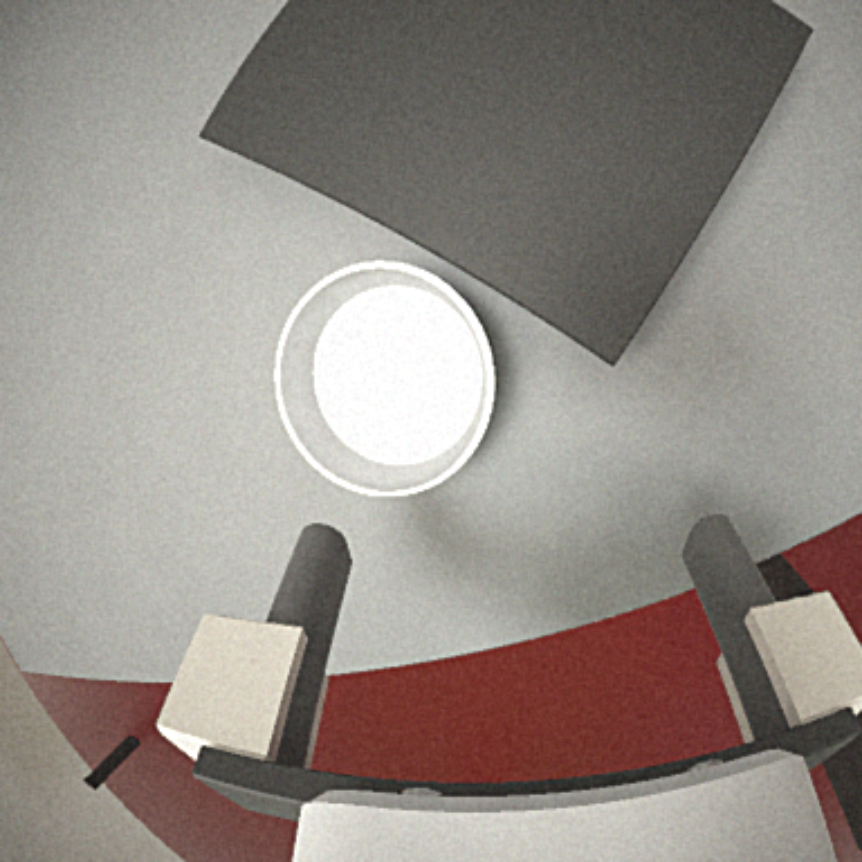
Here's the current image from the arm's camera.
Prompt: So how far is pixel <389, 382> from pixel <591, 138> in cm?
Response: 9

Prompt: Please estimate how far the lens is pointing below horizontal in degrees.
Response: 70

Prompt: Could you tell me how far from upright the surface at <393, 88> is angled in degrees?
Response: 90

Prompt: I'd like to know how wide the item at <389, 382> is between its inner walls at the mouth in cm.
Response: 7

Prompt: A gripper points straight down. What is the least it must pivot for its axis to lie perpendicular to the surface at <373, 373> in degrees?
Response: 0

